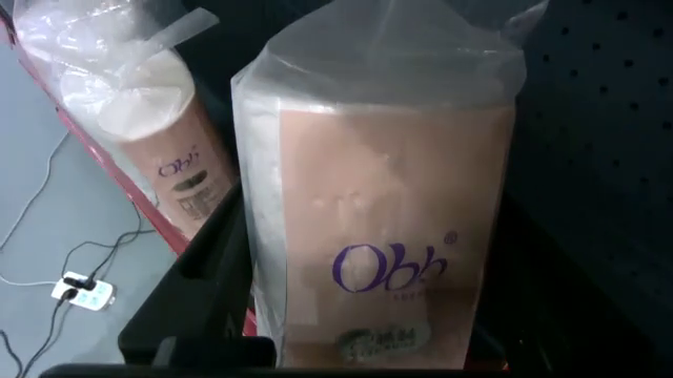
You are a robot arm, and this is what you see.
Taking depth into account, point (57, 169) and point (243, 56) are 4.6 feet apart.
Taking depth into account, point (8, 181) and point (5, 291) are 1.5 feet apart.
Taking depth into account, point (5, 151) and point (153, 271) are 2.9 feet apart.
Judging by eye, point (153, 271) is 4.2 feet from the camera.
From where the picture was taken, point (243, 56) is about 1.6 feet away.
The estimated depth of point (5, 291) from the camera is 4.0 feet.
The camera depth at point (8, 181) is 4.5 feet.
